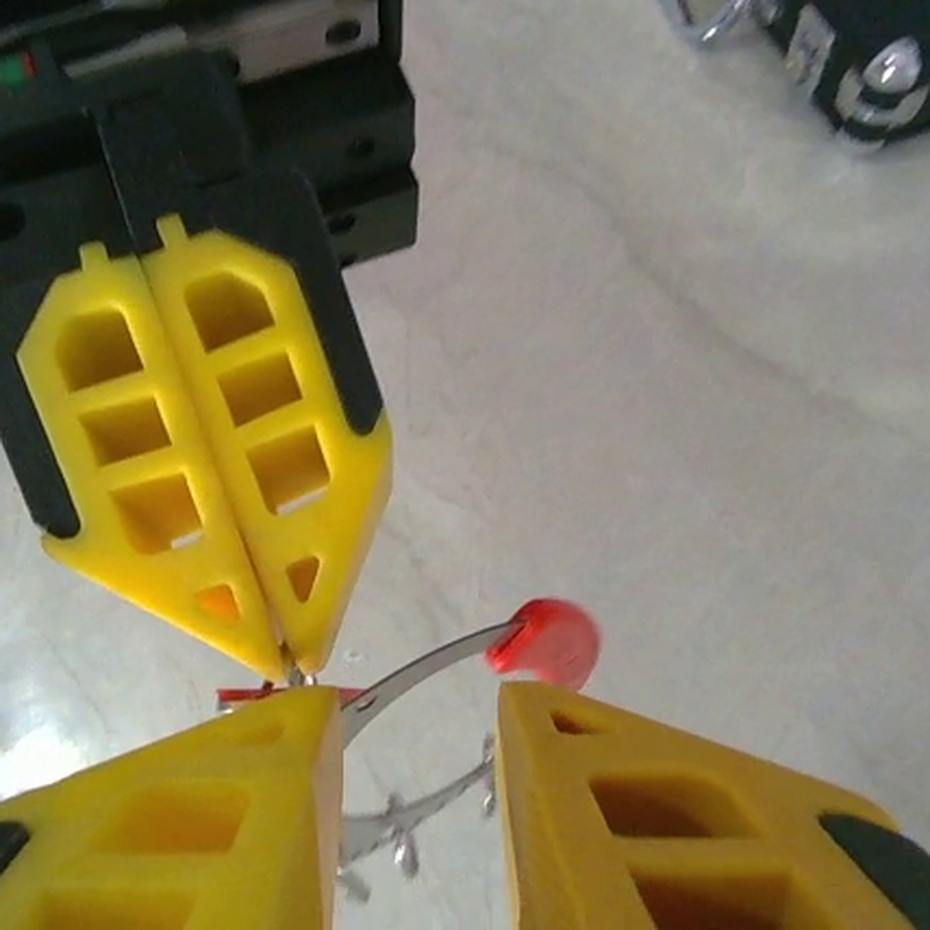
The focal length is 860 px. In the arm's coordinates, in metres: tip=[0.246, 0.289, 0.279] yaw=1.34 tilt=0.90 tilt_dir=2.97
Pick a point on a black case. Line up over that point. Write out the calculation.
Black case: at (922, 7)
Going straight down, the gripper lands at: (475, 792)
Gap right in the picture ~ 0.217 m
Gap up in the picture ~ 0.315 m
Picture right, in the arm's axes = (cos(yaw), sin(yaw)) = (cos(1.34), sin(1.34)) = (0.229, 0.973)
Picture up, in the arm's axes = (-sin(yaw), cos(yaw)) = (-0.973, 0.229)
Move = gap right * picture right + gap up * picture up = 0.217 * (0.229, 0.973) + 0.315 * (-0.973, 0.229) = (-0.257, 0.283) m
New position = tip + move = (0.246, 0.289) + (-0.257, 0.283) = (-0.011, 0.572) m
Length of the move = sqrt((-0.257)**2 + 0.283**2) = 0.382 m
Already lined up (within 0.02 m)? 0.382 >= 0.02, so no
